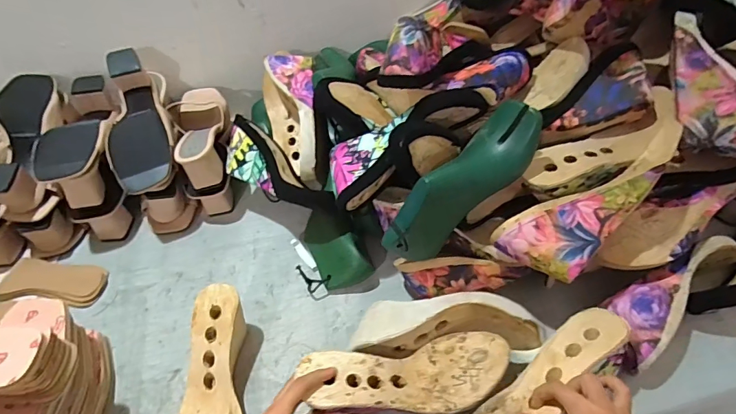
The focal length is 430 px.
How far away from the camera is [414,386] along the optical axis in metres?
0.501

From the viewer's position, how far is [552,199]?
512mm

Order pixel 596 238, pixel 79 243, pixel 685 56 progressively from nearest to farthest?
1. pixel 596 238
2. pixel 685 56
3. pixel 79 243

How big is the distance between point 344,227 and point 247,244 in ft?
0.579

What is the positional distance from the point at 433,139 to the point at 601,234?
215 mm

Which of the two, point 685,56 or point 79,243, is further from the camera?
point 79,243

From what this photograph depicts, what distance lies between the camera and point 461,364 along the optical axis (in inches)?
20.46

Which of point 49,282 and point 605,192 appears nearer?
point 605,192

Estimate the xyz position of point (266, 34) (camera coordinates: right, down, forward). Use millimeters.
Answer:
(-182, -311, 777)

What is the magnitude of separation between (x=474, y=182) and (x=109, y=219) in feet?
1.893

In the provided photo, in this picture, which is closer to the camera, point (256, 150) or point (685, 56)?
point (685, 56)

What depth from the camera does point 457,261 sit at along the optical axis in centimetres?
55.2

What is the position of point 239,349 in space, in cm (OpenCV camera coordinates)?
(-17.4, 19.3, 58.5)

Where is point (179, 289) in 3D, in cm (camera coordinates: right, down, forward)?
(-28.8, 12.7, 66.2)

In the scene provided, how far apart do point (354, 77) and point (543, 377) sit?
0.527m

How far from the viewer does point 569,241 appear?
1.547 ft

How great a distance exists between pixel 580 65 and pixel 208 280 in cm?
61.6

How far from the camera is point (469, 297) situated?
531mm

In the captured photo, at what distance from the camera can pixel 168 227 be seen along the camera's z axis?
728 millimetres

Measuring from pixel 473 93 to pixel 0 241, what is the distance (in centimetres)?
75.7

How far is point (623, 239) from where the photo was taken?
20.78 inches

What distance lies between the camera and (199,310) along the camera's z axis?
543mm

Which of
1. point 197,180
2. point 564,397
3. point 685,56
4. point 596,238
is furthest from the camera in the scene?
point 197,180
